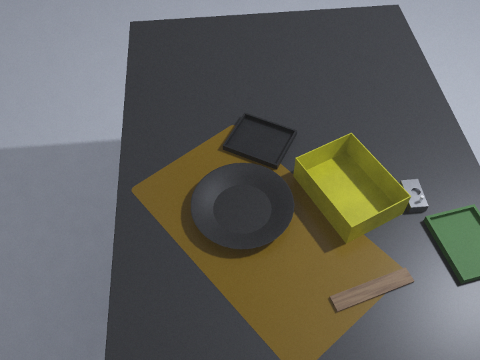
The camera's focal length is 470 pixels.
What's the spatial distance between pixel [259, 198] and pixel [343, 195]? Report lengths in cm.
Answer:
17.9 cm
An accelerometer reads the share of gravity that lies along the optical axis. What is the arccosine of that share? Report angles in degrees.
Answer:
37 deg
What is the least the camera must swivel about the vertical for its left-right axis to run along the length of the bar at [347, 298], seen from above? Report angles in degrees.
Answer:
21 deg
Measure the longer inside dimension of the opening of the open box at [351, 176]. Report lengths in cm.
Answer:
18.8 cm
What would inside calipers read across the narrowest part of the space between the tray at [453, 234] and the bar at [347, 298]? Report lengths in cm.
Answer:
8.3 cm
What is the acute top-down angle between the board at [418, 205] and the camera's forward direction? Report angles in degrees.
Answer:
4 deg
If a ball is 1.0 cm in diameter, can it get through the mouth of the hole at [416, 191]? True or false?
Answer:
true
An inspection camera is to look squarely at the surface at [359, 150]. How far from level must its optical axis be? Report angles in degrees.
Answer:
0 deg
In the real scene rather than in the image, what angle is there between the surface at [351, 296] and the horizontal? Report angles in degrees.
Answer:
0 deg
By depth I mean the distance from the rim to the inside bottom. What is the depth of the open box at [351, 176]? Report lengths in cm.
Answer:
6.0 cm
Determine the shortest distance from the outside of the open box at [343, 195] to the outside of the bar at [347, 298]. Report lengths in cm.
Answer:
8.7 cm
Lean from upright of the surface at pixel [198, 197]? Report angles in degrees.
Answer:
63 deg
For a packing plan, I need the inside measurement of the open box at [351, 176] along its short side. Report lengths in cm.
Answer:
13.9 cm
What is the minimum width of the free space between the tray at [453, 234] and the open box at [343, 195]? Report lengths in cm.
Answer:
4.1 cm
